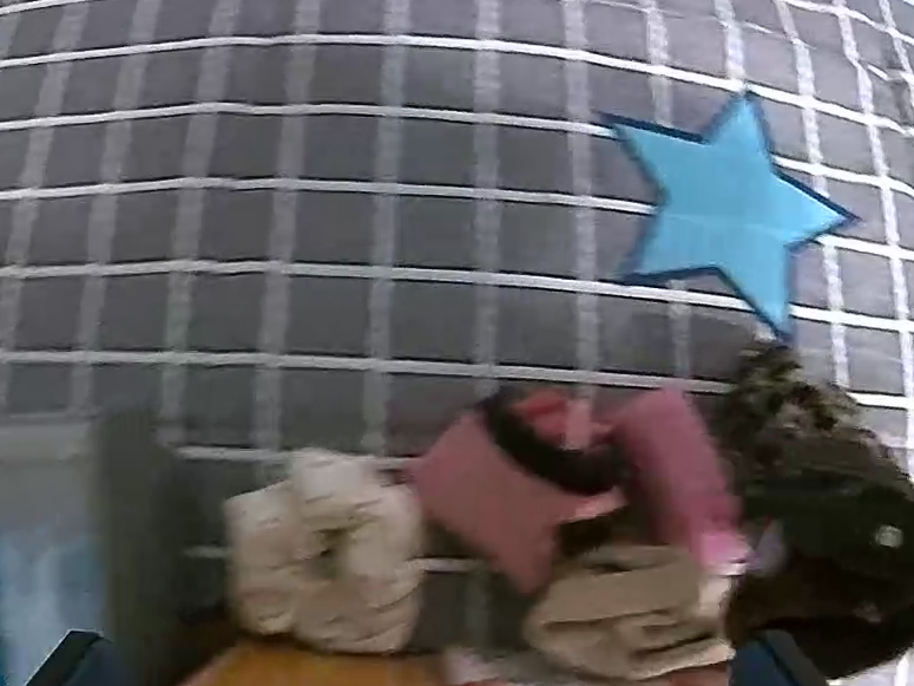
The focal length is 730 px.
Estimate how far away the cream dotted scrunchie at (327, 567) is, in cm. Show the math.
Physical span ≈ 6.5 cm
Edge pixels: (228, 545), (423, 557)
Apparent span = √((423 - 228)² + (557 - 545)²) = 195 px
Distance = focal length · physical span / apparent span = 730 · 6.5 / 195 = 24.3 cm
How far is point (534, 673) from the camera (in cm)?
22.9
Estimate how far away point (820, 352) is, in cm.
29.5
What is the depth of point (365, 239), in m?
0.288
